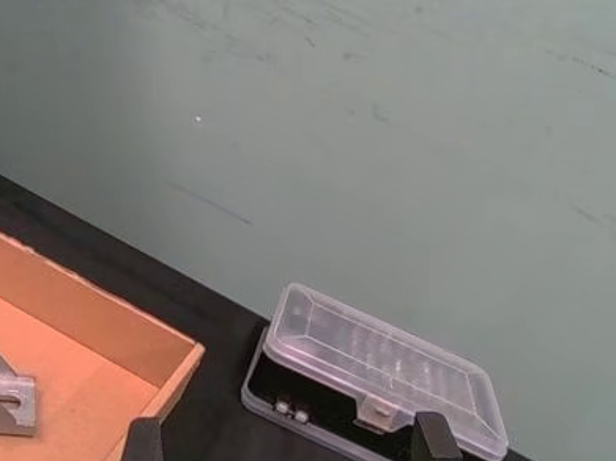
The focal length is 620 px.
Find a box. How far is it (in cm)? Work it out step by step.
Position in the image: (341, 376)
Endpoints: (260, 340), (505, 453)
Apparent size = sqrt((505 - 260)**2 + (453 - 340)**2) = 270 px
Real size ~ 15.8 cm
Distance from the camera = focal length * real size / apparent size = 620 * 15.8 / 270 = 36.3 cm
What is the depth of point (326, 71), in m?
0.672
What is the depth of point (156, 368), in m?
0.362
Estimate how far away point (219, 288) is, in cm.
79.3
